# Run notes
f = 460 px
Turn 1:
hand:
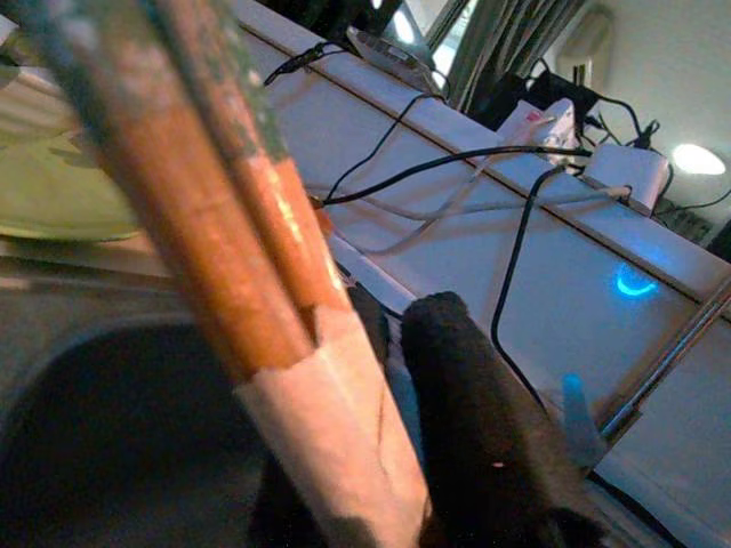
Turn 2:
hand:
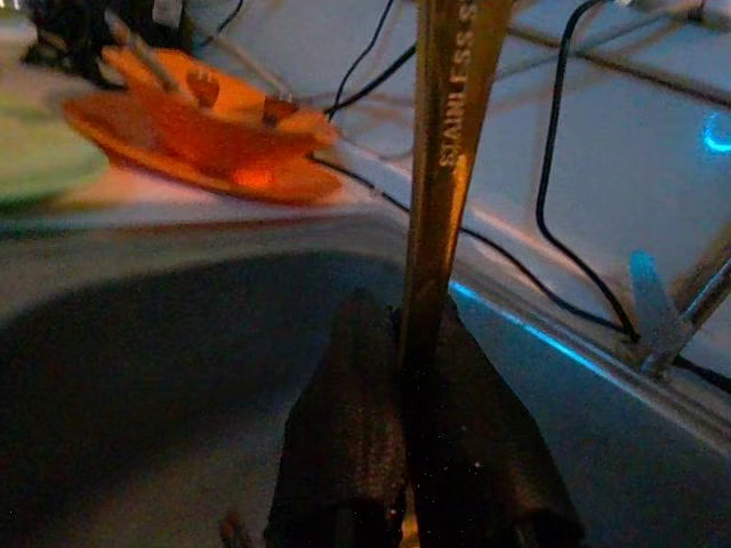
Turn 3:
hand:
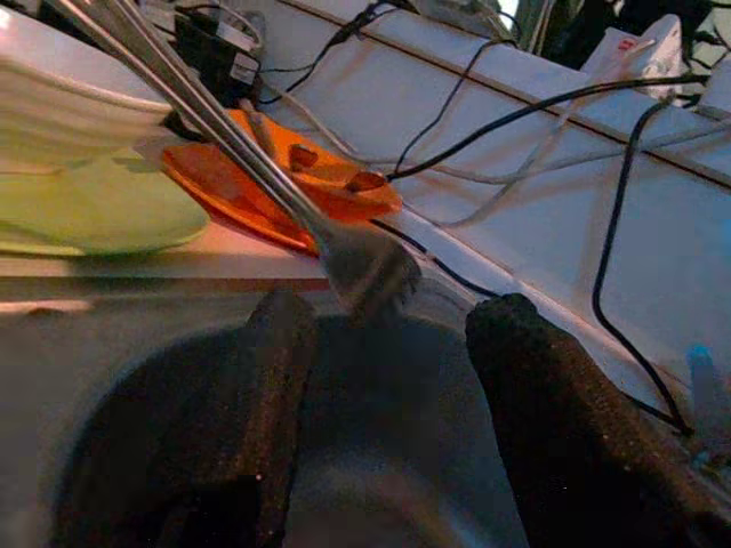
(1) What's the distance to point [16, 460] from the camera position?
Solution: approx. 12.1 cm
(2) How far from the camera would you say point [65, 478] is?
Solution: approx. 12.9 cm
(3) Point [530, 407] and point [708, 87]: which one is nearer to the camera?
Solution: point [530, 407]
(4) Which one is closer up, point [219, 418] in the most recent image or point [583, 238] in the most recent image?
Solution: point [219, 418] in the most recent image
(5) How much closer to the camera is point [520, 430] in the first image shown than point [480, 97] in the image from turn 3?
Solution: 43.5 cm
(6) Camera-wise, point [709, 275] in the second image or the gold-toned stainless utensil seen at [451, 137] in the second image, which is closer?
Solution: the gold-toned stainless utensil seen at [451, 137] in the second image
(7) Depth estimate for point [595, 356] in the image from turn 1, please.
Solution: approx. 44.5 cm
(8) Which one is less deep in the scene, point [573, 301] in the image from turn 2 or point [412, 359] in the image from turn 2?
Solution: point [412, 359] in the image from turn 2
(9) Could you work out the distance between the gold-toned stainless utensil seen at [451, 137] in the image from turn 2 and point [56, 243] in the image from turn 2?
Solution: approx. 21.7 cm
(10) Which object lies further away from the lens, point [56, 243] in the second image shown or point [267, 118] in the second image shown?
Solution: point [267, 118] in the second image shown
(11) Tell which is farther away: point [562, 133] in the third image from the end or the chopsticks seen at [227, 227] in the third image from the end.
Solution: point [562, 133] in the third image from the end
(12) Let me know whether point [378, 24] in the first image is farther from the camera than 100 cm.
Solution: no
